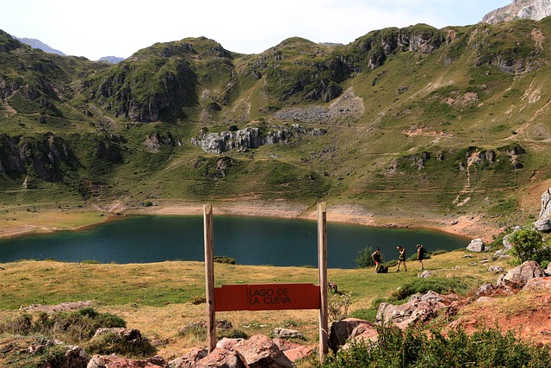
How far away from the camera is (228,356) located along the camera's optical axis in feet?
31.3

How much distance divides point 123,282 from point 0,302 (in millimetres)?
10119

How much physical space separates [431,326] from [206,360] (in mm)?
7176

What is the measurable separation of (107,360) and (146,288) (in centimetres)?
2442

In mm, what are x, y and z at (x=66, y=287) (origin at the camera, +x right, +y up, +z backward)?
(-19566, -9682, -32188)

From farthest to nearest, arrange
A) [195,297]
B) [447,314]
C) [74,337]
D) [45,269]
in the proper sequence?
1. [45,269]
2. [195,297]
3. [74,337]
4. [447,314]

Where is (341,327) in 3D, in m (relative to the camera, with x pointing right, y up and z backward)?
(2.35, -5.11, -12.27)

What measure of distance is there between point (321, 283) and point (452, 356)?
407 centimetres

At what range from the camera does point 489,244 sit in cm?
5016

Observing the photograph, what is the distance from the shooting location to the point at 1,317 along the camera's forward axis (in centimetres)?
2078

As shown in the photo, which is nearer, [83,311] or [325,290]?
[325,290]

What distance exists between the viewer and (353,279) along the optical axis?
3406cm

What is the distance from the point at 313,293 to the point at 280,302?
1132 millimetres

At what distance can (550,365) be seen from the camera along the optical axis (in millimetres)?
7551

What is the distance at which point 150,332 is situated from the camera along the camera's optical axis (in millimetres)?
17969

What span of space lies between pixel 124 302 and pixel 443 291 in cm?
2323

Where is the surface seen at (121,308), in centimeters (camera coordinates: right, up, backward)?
(-1093, -882, -2442)

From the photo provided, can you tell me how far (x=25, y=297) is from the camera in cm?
2809

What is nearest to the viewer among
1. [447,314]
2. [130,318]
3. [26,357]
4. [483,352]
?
[483,352]

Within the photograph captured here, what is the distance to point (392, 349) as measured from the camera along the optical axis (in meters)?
8.39

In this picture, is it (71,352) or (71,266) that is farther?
(71,266)

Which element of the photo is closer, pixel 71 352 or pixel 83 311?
pixel 71 352

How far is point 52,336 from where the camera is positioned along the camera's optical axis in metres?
14.4
